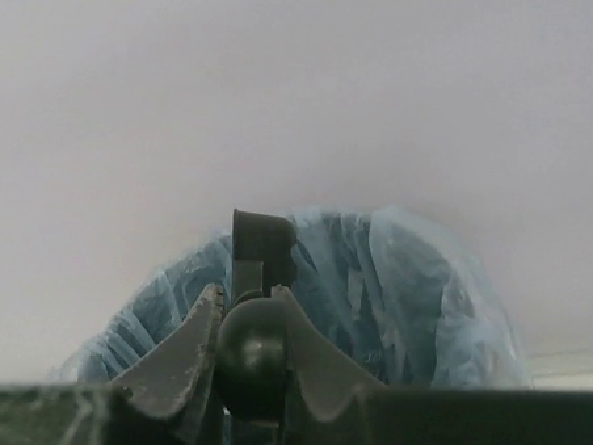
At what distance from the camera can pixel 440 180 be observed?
1.342 ft

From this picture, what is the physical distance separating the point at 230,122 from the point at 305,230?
0.370 ft

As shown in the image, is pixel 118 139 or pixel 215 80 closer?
pixel 215 80

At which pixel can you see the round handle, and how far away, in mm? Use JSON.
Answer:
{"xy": [253, 352], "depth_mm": 95}

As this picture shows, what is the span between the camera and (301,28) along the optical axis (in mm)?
352

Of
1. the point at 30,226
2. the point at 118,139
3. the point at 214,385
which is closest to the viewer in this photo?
the point at 214,385

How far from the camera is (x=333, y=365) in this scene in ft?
0.291

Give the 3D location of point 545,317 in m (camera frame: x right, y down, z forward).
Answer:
(0.227, 0.087, 0.483)

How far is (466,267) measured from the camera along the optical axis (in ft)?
0.872

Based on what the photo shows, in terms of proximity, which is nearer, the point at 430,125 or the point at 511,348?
the point at 511,348

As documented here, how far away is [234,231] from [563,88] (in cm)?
27.0

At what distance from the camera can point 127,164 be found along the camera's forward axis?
0.437 m

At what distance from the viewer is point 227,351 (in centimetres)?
9.7

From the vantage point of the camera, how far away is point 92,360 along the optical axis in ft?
1.022

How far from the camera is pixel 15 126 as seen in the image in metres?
0.427

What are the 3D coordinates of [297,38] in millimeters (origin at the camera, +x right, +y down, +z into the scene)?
(0, -127, 356)

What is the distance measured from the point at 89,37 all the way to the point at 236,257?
0.268 metres

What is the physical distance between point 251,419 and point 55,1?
36.8 centimetres
